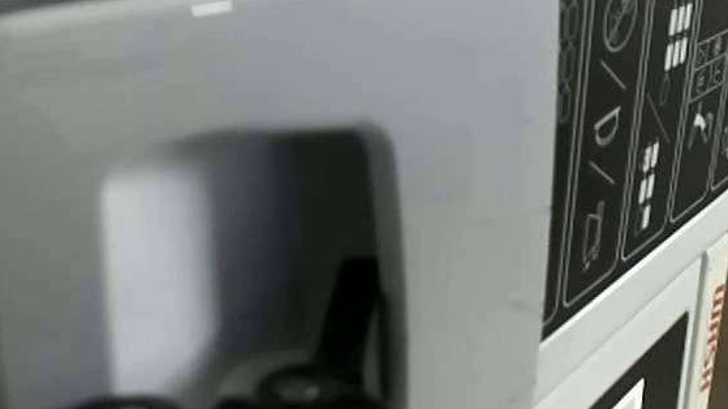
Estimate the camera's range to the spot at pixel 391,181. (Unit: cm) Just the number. 14.2
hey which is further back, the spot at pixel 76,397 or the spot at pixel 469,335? spot at pixel 469,335
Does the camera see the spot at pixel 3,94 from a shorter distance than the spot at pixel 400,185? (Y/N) Y
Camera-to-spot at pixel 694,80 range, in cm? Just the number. 30.5
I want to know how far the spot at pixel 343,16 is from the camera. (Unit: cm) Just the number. 13.0
